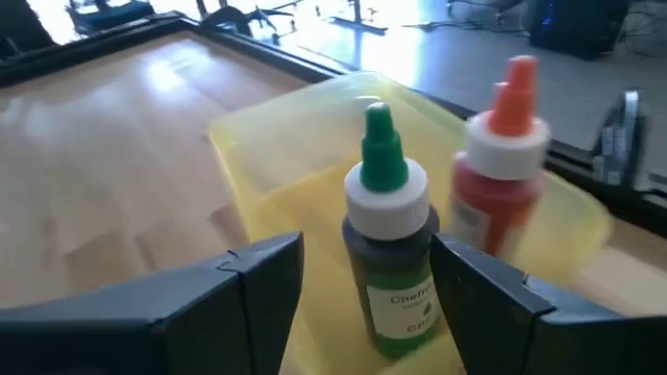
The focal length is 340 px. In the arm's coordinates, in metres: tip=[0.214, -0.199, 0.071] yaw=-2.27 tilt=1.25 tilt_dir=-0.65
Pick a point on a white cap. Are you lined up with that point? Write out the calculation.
White cap: pixel (388, 215)
Spot straight below the gripper: (373, 244)
Offset right in the picture: about 0.006 m
Offset up in the picture: about 0.000 m
Picture right, in the arm's axes = (cos(yaw), sin(yaw)) = (cos(-2.27), sin(-2.27)) = (-0.644, -0.765)
Picture up, in the arm's axes = (-sin(yaw), cos(yaw)) = (0.765, -0.644)
Move = offset right * picture right + offset up * picture up = 0.006 * (-0.644, -0.765) + 0.000 * (0.765, -0.644) = (-0.004, -0.005) m
Target = tip + move = (0.214, -0.199) + (-0.004, -0.005) = (0.210, -0.204) m
Distance to move = sqrt((-0.004)^2 + (-0.005)^2) = 0.006 m
Lined up (within 0.02 m)? 0.006 < 0.02, so yes
